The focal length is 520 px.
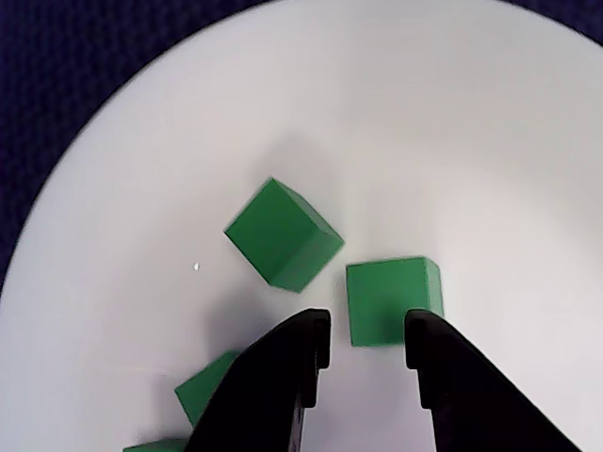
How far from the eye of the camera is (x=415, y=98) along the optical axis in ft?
0.492

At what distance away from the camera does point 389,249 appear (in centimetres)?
15.6

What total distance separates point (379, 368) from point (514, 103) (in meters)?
0.089

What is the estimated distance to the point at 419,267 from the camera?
136mm

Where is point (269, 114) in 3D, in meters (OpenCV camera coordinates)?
(-0.022, -0.034, 0.160)

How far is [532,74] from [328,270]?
0.087 m

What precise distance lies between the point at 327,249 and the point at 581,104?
8.8cm

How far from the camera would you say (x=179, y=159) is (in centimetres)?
16.7

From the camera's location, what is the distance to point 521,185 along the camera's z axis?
0.144 meters

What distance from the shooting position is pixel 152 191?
0.170 metres

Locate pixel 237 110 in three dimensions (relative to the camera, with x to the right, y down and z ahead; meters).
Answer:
(-0.033, -0.036, 0.161)

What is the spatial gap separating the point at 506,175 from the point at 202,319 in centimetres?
10.9

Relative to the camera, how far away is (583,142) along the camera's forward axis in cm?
13.6

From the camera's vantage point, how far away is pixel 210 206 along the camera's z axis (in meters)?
0.167

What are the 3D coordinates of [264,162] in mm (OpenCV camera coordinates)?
(-24, -19, 163)

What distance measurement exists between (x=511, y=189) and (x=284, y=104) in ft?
0.244

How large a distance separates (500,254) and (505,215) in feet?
0.039

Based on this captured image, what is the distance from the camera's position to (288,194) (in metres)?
0.142
